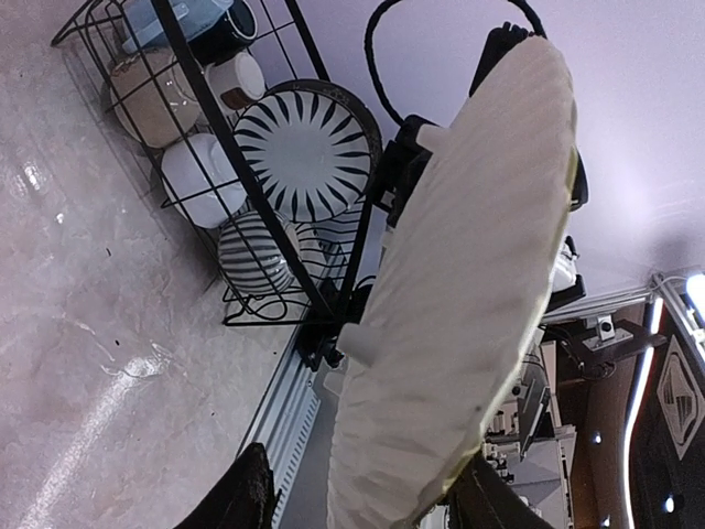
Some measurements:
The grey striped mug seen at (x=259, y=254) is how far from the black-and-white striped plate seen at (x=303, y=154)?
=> Roughly 7.5 inches
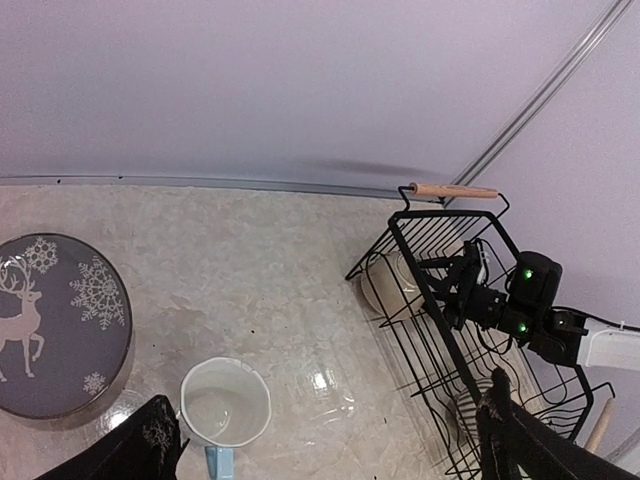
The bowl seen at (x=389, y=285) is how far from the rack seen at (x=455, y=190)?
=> Roughly 7.1 inches
